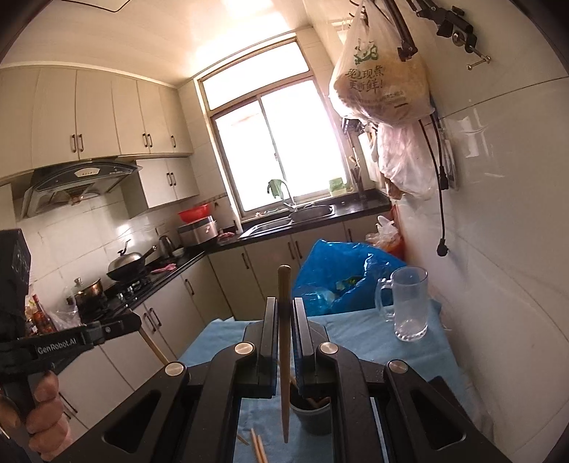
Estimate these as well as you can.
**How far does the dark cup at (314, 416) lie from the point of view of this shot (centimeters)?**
About 23.3 centimeters.

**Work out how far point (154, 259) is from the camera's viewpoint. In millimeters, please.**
That's 1795 millimeters.

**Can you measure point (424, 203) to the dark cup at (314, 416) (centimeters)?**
Looks like 73.9 centimeters.

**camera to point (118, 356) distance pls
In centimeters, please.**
Looks like 77.3 centimeters.

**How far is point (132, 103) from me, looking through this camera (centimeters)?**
It's 134.1 centimeters away.

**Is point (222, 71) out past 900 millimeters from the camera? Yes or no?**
yes

